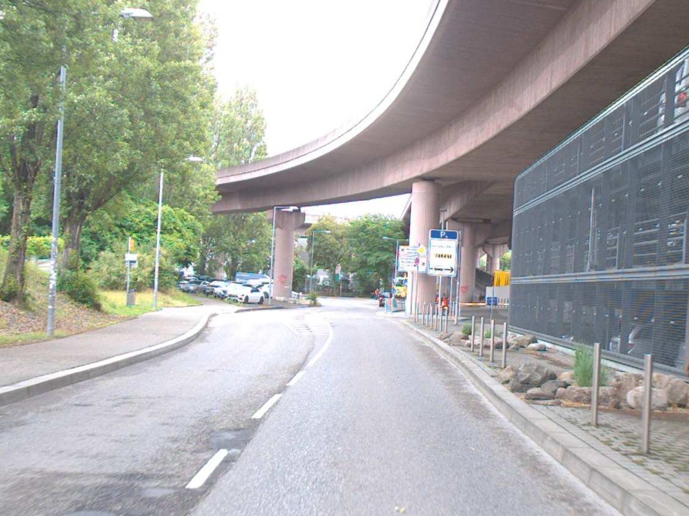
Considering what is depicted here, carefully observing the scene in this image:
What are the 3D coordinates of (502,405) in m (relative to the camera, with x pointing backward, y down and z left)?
(-13.80, 2.00, -2.25)

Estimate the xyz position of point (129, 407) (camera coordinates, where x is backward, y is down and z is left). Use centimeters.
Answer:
(-1307, 189, 283)

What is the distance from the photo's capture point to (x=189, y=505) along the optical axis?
282 inches

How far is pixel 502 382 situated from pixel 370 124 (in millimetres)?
46863

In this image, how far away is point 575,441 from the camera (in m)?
9.48

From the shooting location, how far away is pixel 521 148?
50054 mm

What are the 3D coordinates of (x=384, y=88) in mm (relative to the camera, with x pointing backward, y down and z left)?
(-57164, -9377, -2337)

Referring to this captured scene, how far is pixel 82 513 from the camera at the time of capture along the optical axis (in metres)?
6.84

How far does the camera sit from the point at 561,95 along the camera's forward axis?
35439 mm

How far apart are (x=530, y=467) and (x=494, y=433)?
2240 millimetres

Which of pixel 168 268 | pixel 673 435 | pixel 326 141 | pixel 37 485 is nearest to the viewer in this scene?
pixel 37 485

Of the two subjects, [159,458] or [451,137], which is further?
[451,137]

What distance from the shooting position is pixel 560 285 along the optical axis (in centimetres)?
2913

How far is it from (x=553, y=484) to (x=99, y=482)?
3751 mm

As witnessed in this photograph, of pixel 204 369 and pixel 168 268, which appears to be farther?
pixel 168 268

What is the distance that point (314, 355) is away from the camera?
82.1ft

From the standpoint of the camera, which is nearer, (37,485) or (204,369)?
(37,485)

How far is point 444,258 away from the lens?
46.6 m

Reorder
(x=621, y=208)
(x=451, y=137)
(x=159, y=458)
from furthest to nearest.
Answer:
(x=451, y=137) → (x=621, y=208) → (x=159, y=458)

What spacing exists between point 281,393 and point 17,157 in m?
18.1

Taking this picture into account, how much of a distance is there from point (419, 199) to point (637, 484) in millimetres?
59703

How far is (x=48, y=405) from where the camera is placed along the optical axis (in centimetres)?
1322

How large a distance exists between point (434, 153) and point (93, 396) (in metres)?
49.1
